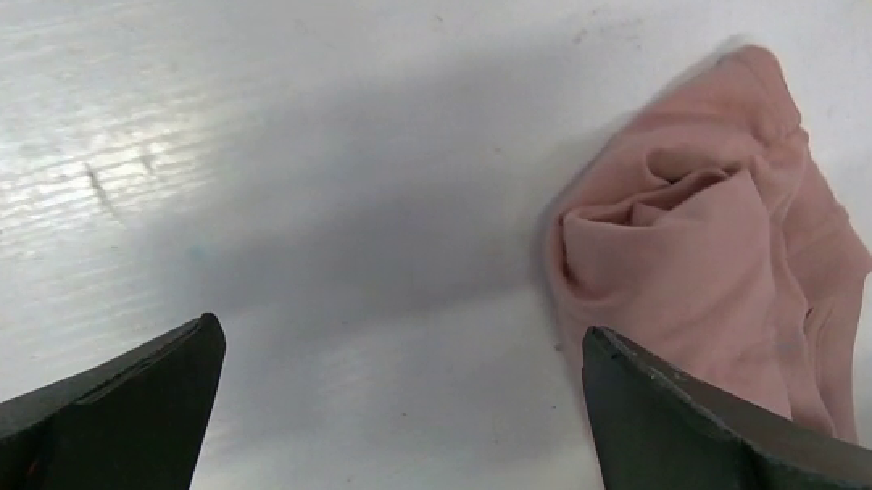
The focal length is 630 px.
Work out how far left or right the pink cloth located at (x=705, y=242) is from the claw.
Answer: right: 97 mm
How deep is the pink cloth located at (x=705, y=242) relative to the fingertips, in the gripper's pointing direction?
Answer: 56 mm
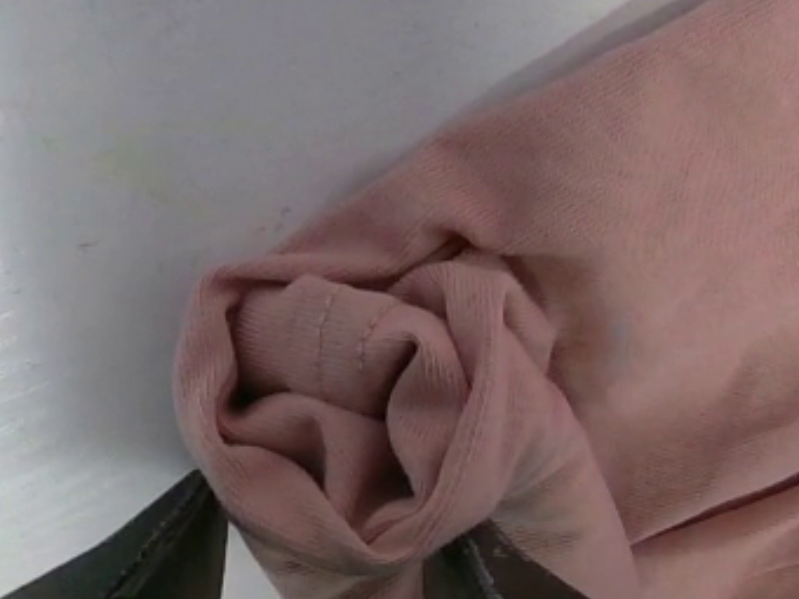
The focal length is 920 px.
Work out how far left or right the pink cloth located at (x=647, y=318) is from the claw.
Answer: right: 49 mm
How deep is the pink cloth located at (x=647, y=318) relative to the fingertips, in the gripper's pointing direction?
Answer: 15 mm
